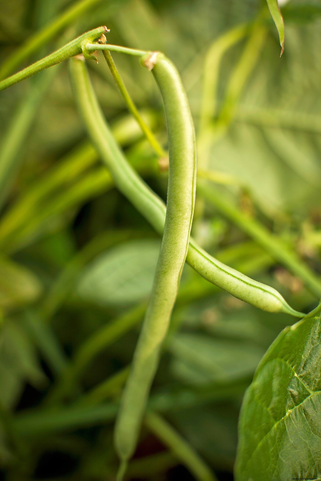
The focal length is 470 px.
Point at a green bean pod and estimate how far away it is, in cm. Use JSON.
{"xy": [166, 255], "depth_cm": 14.0}
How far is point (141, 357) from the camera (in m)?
0.165
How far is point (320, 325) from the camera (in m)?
0.154
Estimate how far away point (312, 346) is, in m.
0.155
